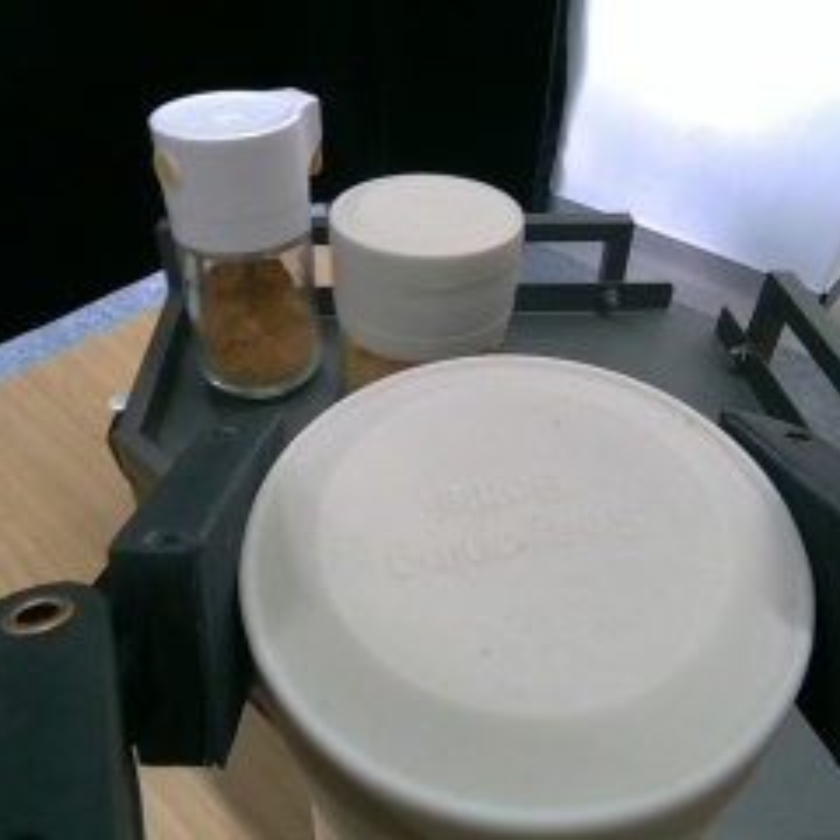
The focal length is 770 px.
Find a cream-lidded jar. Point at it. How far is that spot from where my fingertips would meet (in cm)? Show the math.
Where the fingertips would meet: pixel (494, 465), depth ≈ 11.2 cm
Cream-lidded jar: pixel (425, 229), depth ≈ 19.7 cm
Forward = object depth - fingertip depth = 19.7 - 11.2 = 8.5 cm
Right of the fingertips ≈ -1.1 cm
Down from the fingertips ≈ -5.6 cm
Total distance = √(forward² + right² + down²) = √(8.5² + (-1.1)² + (-5.6)²) = 10.2 cm
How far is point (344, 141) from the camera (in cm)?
156.8
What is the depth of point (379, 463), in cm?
8.5
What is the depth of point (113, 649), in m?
0.06
